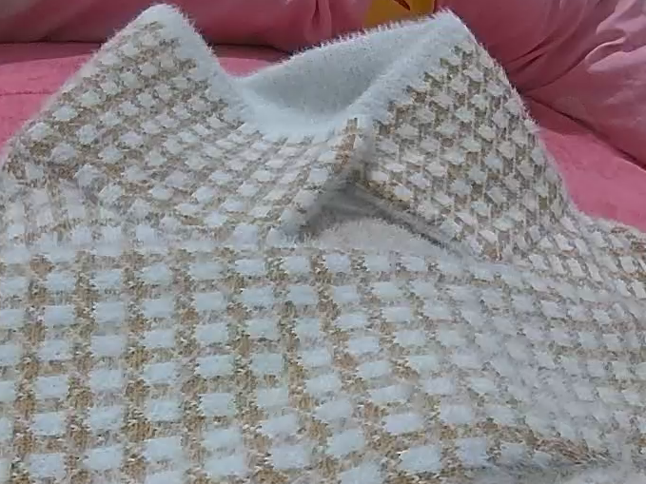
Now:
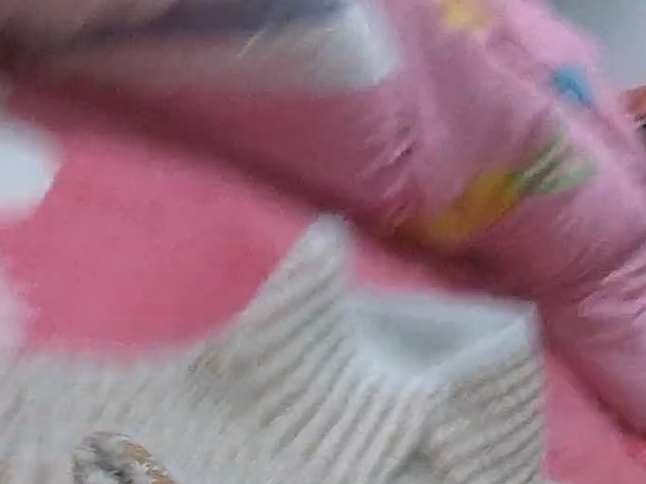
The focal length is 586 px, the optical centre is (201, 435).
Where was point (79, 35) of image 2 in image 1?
out of view
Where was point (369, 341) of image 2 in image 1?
[272, 113]
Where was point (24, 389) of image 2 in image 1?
out of view
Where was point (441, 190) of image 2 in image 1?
out of view
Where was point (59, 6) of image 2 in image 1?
out of view
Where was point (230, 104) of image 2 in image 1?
out of view
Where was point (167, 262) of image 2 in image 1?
hidden
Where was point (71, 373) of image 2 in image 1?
out of view
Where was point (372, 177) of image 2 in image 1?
out of view
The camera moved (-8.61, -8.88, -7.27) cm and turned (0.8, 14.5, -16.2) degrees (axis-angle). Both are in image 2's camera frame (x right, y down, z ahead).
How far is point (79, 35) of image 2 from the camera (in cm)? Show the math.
Match in image 1: out of view, so can't triangulate
Estimated depth ≈ 33.1 cm
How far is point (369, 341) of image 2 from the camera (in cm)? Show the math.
Match in image 1: (272, 113)
Lens distortion: too large to triangulate
Estimated depth ≈ 32.8 cm
